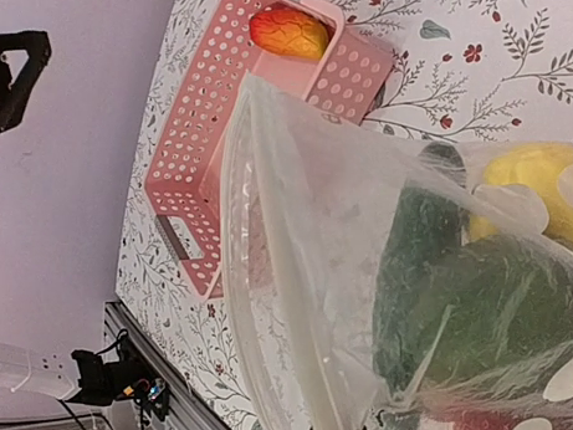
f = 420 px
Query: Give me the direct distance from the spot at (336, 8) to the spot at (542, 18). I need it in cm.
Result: About 15.7 cm, straight-line.
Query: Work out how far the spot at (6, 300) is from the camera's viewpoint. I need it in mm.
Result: It's about 708 mm away.
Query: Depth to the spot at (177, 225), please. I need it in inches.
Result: Somewhere near 18.8 in.
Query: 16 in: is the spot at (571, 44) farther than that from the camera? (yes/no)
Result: No.
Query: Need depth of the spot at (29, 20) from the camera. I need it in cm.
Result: Around 61.5 cm.
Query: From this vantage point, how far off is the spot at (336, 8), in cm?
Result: Depth: 29.1 cm.
